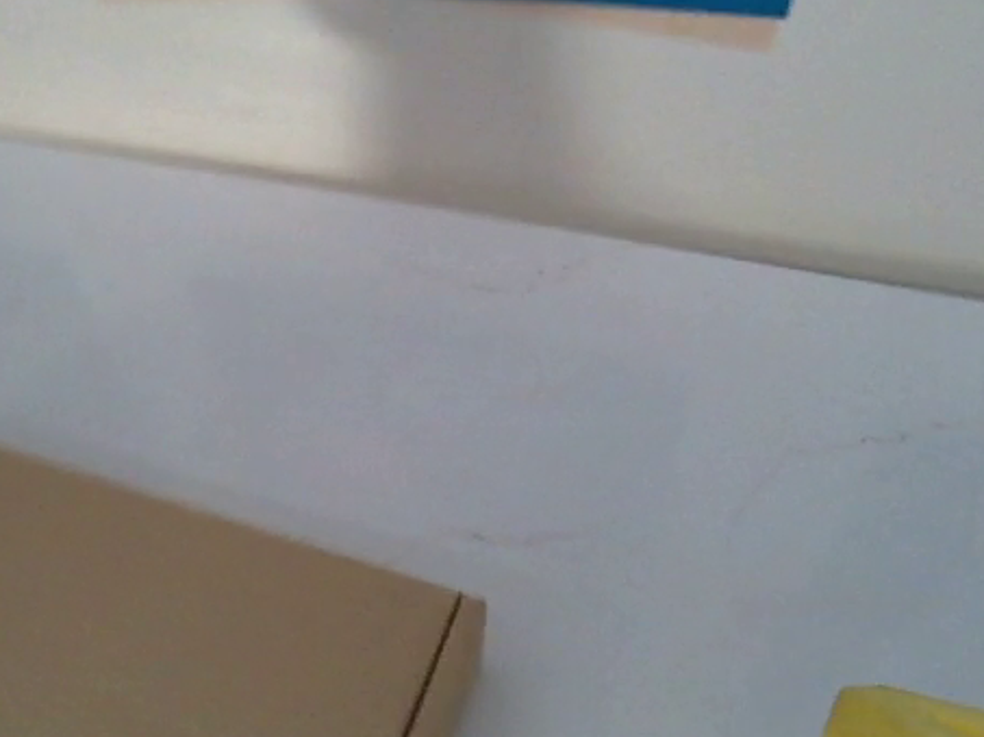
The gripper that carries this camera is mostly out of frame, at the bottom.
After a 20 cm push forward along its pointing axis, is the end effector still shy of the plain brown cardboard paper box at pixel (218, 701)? No
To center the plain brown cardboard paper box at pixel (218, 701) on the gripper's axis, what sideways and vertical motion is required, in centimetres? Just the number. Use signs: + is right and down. [-5.8, 14.0]
